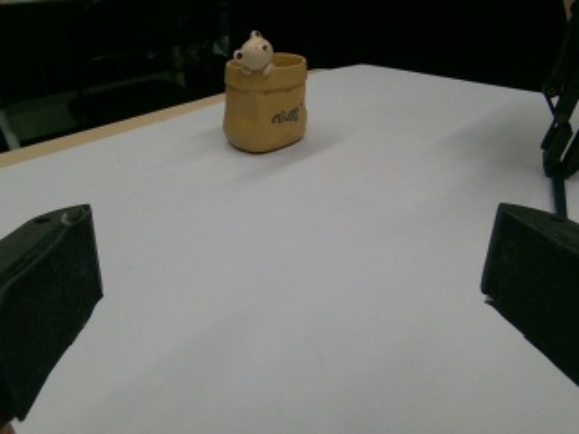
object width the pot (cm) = 7.5
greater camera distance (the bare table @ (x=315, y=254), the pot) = pot
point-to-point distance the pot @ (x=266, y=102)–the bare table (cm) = 16.8
